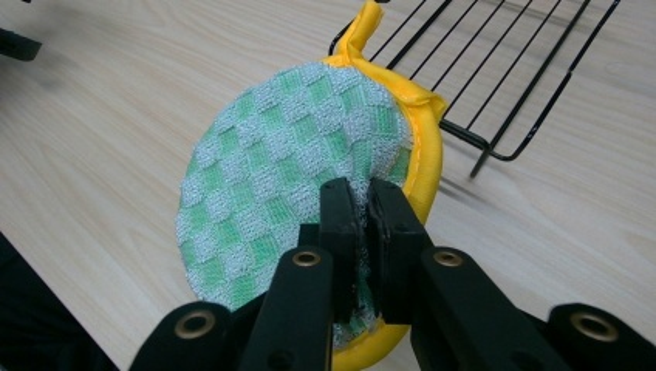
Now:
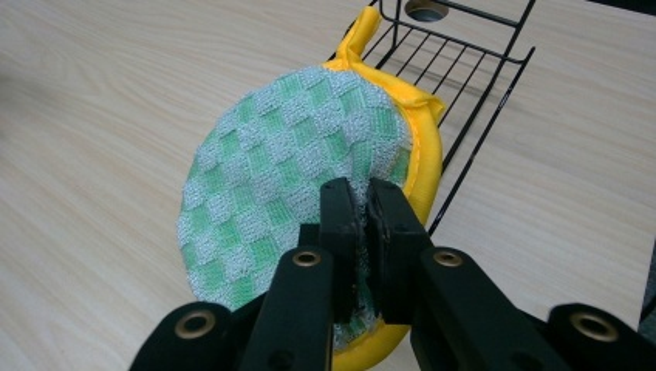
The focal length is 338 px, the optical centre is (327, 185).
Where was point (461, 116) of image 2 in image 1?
[545, 47]
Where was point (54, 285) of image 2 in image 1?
[135, 198]
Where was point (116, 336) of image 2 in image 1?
hidden
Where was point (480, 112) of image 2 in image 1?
[566, 42]
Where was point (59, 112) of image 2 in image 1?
[128, 43]
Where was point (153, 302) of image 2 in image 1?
hidden
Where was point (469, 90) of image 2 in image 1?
[553, 20]
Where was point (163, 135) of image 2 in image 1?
[230, 64]
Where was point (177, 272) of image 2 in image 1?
hidden
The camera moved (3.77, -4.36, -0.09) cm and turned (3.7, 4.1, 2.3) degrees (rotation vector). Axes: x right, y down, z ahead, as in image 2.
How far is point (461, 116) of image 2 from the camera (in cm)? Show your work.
Match in image 1: (545, 47)
Lens distortion: small
Corrected for the turn = (545, 47) rotated by (-3.7, -4.1, -2.3) degrees = (503, 69)
Shift in y = 69 - 116 = -47 px
Pixels from centre = 69 - 185 = -116 px
Depth = (focal length * move down - pixels from centre * move ahead) / shift = (338 * (-4.36) - (-116) * (-0.09)) / (-47) = (-1473.68 - 10.44) / (-47) = -1484.12 / (-47) = 31.6 cm
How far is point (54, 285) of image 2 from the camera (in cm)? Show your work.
Match in image 1: (135, 198)
Lens distortion: small
Corrected for the turn = (135, 198) rotated by (-3.7, -4.1, -2.3) degrees = (102, 230)
Shift in y = 230 - 285 = -55 px
Pixels from centre = 230 - 185 = 45 px
Depth = (focal length * move down - pixels from centre * move ahead) / shift = (338 * (-4.36) - 45 * (-0.09)) / (-55) = (-1473.68 - (-4.05)) / (-55) = -1469.63 / (-55) = 26.7 cm
